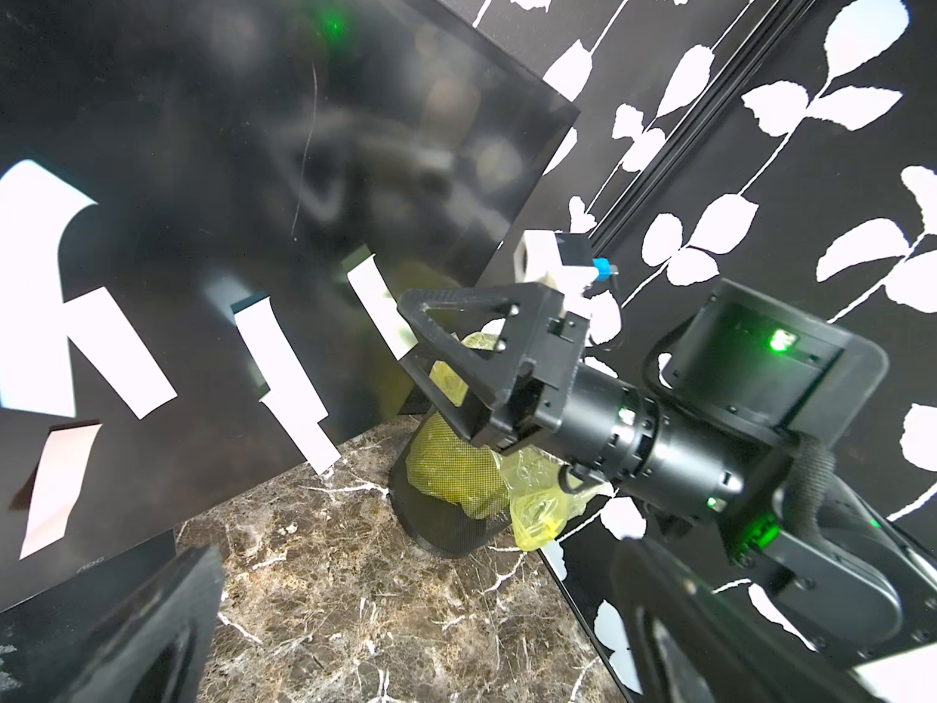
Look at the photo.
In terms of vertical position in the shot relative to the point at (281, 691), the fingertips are further up.
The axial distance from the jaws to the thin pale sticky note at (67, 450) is 3.3 inches.
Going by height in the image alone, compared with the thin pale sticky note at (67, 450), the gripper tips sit lower.
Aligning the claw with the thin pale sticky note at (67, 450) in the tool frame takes 6.4 inches left and 1.7 inches down.
